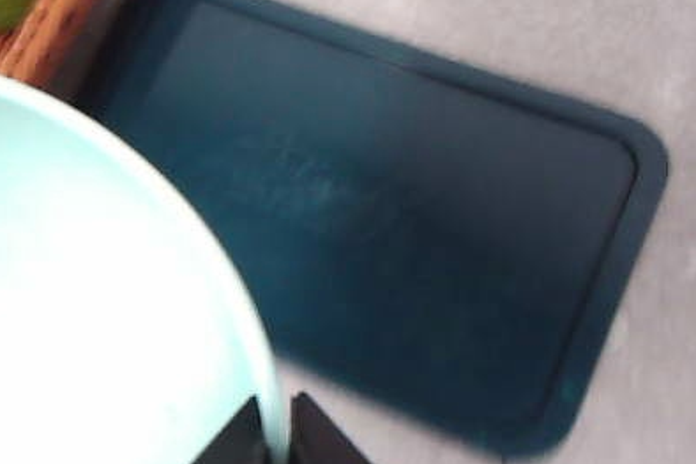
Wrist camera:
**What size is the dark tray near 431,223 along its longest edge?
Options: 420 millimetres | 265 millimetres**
265 millimetres

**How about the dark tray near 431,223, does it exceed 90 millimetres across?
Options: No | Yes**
Yes

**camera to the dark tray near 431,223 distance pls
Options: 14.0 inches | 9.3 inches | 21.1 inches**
14.0 inches

